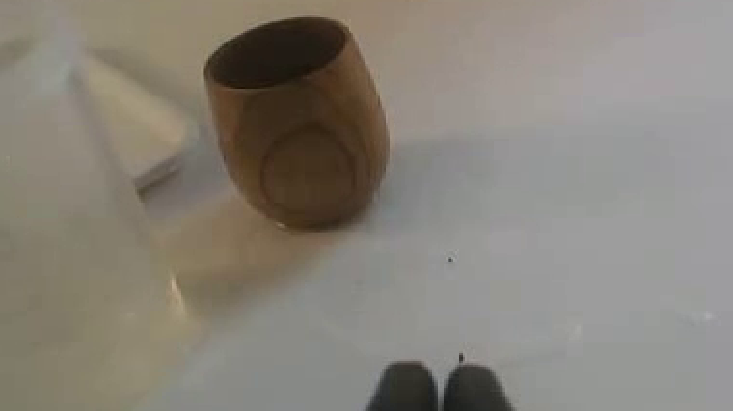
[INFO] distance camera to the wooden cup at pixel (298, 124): 424 millimeters.
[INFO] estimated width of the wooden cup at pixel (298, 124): 78 millimeters.
